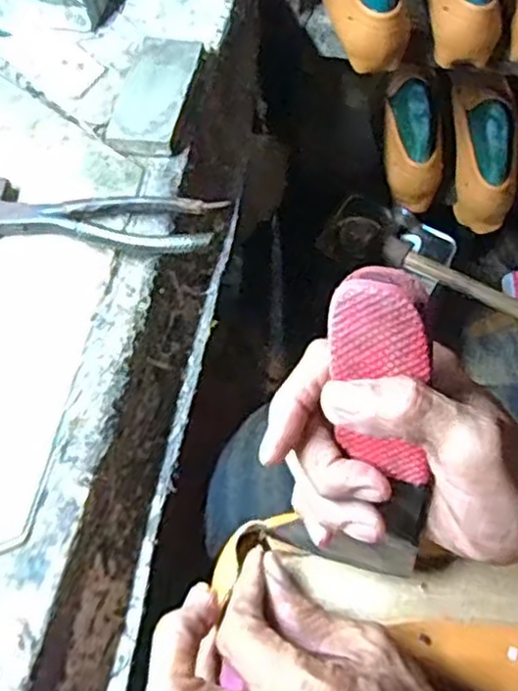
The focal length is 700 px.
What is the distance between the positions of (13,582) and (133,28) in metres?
0.41

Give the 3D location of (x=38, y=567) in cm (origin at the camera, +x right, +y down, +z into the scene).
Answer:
(-11.0, 10.9, 42.0)

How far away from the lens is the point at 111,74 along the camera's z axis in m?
0.55

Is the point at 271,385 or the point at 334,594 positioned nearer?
the point at 334,594

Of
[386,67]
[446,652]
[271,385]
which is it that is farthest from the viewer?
[271,385]

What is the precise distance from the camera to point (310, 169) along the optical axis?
1.03m

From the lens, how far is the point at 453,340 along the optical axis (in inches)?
40.51

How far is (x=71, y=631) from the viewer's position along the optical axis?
441mm

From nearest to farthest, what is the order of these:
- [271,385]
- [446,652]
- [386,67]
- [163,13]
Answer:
[446,652] → [163,13] → [386,67] → [271,385]

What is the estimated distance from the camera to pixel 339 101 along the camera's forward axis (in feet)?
3.14

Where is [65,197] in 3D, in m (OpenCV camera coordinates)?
(-0.134, -0.107, 0.505)

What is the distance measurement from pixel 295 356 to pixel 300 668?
29.18 inches

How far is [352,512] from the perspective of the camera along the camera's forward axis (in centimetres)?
32.8

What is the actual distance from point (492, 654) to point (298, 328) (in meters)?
0.74

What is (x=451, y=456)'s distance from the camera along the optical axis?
280 millimetres

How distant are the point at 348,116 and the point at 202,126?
492 mm

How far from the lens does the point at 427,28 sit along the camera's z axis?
25.38 inches

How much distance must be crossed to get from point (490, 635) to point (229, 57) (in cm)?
46.0

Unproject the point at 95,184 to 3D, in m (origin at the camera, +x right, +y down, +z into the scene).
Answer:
(-0.115, -0.117, 0.505)

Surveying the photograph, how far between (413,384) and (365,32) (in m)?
0.46

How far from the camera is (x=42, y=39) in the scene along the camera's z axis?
0.56 m

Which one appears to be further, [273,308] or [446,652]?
[273,308]
